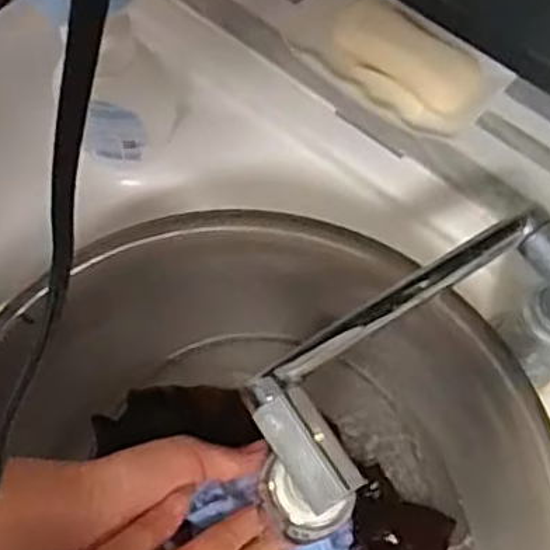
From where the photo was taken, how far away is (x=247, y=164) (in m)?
0.648

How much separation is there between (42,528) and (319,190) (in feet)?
1.073

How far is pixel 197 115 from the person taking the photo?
65.7cm

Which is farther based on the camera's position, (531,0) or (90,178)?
(90,178)

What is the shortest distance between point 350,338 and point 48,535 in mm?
183

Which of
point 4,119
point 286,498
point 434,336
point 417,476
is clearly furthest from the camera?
point 4,119

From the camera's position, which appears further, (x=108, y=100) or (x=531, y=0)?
(x=108, y=100)

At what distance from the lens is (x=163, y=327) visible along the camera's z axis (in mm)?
592

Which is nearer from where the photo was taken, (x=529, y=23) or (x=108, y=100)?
(x=529, y=23)

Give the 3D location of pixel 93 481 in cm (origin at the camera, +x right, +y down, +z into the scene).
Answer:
(-9.6, 10.9, 43.4)

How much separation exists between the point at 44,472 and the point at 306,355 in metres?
0.155

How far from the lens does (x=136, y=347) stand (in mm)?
598

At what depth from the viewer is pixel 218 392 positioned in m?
0.589

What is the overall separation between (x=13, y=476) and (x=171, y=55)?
15.12 inches

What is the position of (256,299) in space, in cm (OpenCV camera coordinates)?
(-1.3, 1.7, 56.9)

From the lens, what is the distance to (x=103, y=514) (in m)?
0.431

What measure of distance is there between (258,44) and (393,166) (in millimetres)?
155

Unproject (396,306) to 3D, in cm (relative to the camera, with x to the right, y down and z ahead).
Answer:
(6.1, 1.6, 40.3)

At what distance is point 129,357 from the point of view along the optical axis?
60.2 cm

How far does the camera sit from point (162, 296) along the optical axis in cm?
56.8

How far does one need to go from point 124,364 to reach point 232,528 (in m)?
0.194

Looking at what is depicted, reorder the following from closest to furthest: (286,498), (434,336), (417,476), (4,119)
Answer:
(286,498) → (434,336) → (417,476) → (4,119)

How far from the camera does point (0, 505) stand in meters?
0.409
